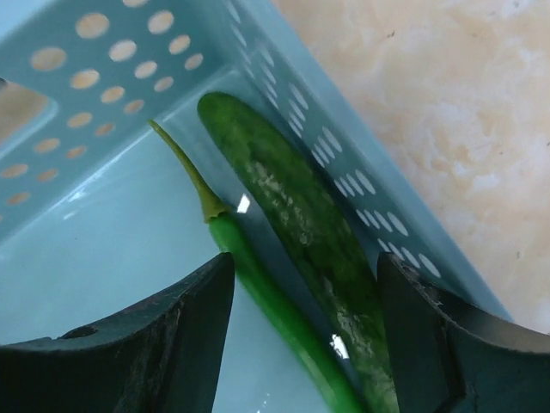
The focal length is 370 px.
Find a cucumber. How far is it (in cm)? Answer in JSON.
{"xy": [291, 194], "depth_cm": 14.3}
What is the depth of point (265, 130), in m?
0.147
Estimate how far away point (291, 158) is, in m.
0.145
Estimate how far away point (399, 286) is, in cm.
11.5
